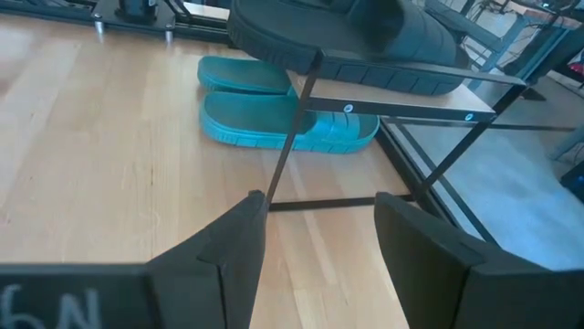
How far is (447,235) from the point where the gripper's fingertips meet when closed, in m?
0.046

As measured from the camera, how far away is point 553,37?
8.506 ft

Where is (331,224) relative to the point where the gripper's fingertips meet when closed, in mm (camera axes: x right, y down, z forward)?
(34, 50, 218)

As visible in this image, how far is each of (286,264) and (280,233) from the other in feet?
0.111

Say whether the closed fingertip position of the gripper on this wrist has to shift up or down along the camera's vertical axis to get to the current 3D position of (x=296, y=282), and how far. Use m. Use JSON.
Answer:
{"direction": "down", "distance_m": 0.092}

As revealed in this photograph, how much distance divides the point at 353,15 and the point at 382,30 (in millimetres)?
49

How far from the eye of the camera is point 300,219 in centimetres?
32.1

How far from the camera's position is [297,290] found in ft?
0.873

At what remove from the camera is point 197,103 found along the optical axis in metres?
0.419

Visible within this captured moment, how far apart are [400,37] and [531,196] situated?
7.536ft

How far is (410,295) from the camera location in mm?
80

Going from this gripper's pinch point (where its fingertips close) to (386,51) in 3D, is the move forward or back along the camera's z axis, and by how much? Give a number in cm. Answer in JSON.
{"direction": "forward", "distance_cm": 11.8}

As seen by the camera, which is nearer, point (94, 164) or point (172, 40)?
point (94, 164)

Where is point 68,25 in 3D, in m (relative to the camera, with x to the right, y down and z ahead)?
(-0.367, -0.226, 0.481)

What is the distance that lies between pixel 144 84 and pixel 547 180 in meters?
2.685

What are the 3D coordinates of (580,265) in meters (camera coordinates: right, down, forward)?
(1.570, 0.559, 1.586)

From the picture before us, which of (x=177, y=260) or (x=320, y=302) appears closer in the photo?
(x=177, y=260)

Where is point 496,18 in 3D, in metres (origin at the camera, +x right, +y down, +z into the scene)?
(1.826, -1.274, 2.588)

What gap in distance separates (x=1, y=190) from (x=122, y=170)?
96 mm

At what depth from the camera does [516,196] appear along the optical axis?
189.1 centimetres

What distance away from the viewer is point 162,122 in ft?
1.224

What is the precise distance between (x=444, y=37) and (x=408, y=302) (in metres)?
0.234

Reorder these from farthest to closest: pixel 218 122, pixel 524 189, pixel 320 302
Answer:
pixel 524 189, pixel 218 122, pixel 320 302

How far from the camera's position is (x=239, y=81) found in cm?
42.5

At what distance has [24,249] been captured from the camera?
23.3 cm

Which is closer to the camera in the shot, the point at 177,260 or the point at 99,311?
the point at 99,311

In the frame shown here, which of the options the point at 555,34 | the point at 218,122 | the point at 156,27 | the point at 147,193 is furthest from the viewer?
the point at 555,34
